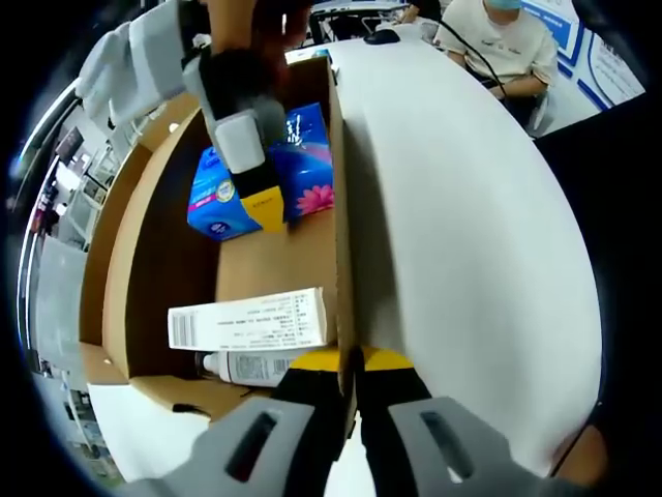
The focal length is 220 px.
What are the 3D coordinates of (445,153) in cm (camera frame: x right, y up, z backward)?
(10.5, 10.4, -20.0)

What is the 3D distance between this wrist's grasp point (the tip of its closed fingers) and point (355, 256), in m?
0.070

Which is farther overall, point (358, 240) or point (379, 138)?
point (379, 138)

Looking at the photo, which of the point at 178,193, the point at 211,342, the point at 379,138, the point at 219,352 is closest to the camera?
the point at 211,342

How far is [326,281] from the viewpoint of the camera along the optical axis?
17.0 centimetres

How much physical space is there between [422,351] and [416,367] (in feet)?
0.042

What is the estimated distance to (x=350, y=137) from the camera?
0.226m

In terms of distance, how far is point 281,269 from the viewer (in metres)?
0.180

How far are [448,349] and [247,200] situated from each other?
174 millimetres

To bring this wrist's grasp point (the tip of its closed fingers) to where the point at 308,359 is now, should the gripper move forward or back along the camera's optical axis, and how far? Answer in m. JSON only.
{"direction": "back", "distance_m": 0.033}

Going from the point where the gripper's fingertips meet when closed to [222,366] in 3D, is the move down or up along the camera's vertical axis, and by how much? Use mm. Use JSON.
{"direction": "down", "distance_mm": 35}

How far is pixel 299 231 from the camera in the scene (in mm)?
190

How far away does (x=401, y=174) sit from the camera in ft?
0.647

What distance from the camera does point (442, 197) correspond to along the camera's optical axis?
7.20 inches

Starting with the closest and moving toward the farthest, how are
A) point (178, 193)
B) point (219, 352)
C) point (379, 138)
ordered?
point (219, 352) → point (178, 193) → point (379, 138)

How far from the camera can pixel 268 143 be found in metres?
0.117

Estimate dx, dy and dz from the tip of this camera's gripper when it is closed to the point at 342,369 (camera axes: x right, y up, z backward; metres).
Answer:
(0.001, 0.002, 0.044)

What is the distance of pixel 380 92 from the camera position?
0.257 m

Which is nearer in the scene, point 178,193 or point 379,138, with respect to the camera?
point 178,193

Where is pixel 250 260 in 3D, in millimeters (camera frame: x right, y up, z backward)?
(-88, -9, -188)

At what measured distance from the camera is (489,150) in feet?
0.639

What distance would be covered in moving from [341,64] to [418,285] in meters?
0.432

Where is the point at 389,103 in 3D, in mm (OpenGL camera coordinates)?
(58, 200, -243)

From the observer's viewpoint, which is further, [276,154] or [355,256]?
[355,256]

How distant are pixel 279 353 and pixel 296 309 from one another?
0.168 feet

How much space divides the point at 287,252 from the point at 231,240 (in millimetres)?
69

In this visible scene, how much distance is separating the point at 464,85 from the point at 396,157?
24.3 cm
